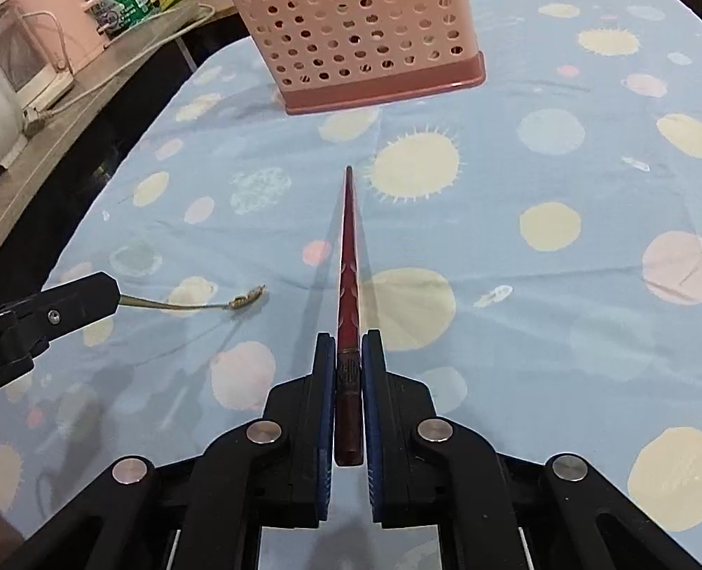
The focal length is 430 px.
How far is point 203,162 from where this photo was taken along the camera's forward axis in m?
0.381

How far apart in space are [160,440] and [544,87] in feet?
1.191

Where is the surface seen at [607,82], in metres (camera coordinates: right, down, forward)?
(0.204, -0.153, 0.271)

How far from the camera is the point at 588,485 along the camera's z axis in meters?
0.063

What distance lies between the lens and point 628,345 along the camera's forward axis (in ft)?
0.564

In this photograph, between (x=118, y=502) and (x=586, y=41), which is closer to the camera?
(x=118, y=502)

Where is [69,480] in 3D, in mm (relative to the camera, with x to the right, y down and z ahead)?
(-186, 137, 224)

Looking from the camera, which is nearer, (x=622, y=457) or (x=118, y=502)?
(x=118, y=502)

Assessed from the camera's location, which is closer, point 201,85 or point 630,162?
point 630,162

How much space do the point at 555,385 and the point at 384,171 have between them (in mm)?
182

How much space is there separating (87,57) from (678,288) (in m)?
0.911

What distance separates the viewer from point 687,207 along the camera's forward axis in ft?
0.634

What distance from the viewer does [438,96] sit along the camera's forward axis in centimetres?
31.7

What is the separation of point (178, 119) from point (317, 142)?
240 millimetres

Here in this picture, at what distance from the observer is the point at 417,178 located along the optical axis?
0.278 metres

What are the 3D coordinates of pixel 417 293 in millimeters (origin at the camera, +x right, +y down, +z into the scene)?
(35, 5, 229)

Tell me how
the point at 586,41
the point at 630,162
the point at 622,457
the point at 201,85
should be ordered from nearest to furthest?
the point at 622,457, the point at 630,162, the point at 586,41, the point at 201,85

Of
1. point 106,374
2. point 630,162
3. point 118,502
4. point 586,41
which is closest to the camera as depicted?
point 118,502

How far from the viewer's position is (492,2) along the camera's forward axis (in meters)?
0.406

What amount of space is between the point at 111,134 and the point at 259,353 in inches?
24.15

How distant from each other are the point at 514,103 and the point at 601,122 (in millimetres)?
69

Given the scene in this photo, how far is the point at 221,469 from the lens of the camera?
0.070m

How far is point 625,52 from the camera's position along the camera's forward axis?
28.6 centimetres
